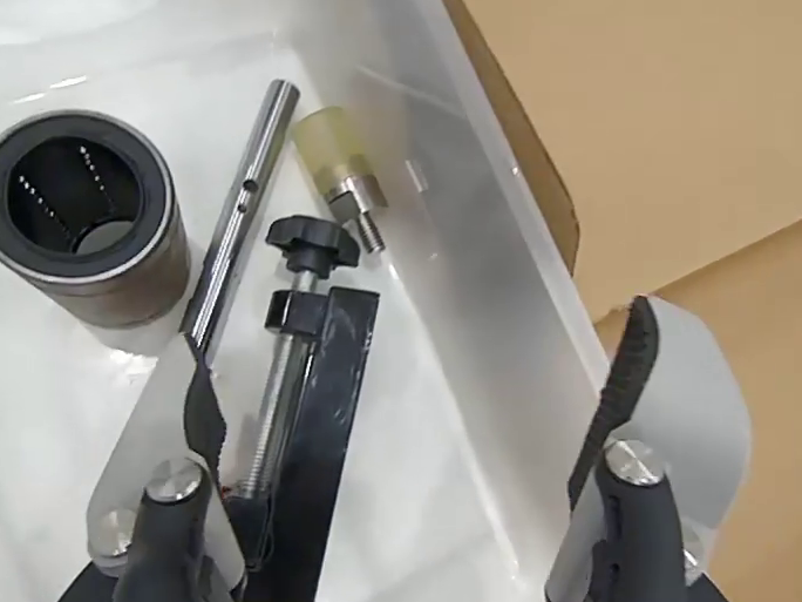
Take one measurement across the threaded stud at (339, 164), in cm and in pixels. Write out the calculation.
Actual size ≈ 6.3 cm
Endpoints: (313, 112), (382, 250)
Apparent size = √((382 − 313)² + (250 − 112)²) = 154 px
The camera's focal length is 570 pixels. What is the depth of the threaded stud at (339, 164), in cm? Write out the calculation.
Distance from the camera = focal length × actual size ÷ apparent size = 570 × 6.3 ÷ 154 = 23.3 cm
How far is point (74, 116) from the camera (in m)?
0.162
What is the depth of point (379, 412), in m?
0.237
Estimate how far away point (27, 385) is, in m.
0.204
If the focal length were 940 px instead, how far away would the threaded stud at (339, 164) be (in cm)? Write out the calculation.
Distance from the camera = focal length × actual size ÷ apparent size = 940 × 6.3 ÷ 154 = 38.5 cm
